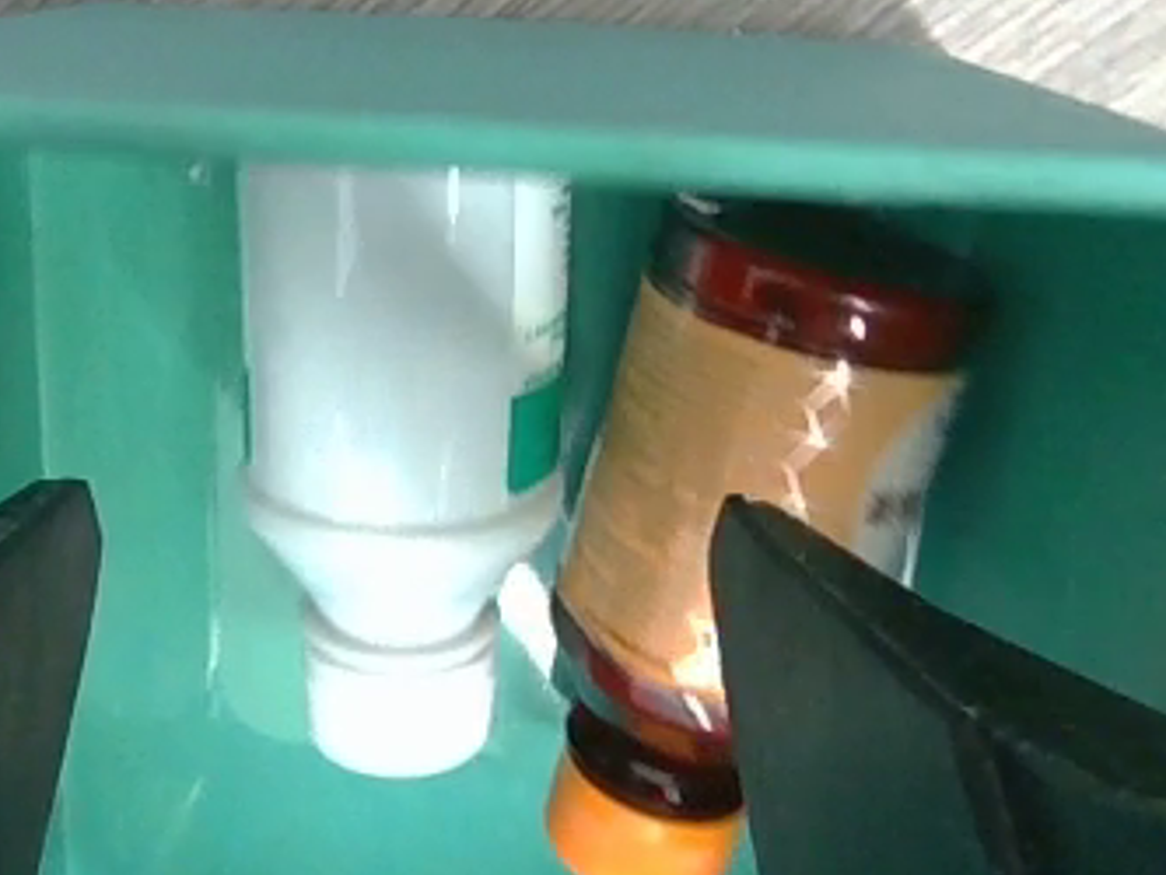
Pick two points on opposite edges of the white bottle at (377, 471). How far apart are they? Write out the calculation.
Real size ≈ 4.1 cm
Endpoints: (251, 469), (559, 475)
Size in the image = √((559 - 251)² + (475 - 469)²) = 308 px
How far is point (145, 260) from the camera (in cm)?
21.5
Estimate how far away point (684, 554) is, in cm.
17.2
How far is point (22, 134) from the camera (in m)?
0.083
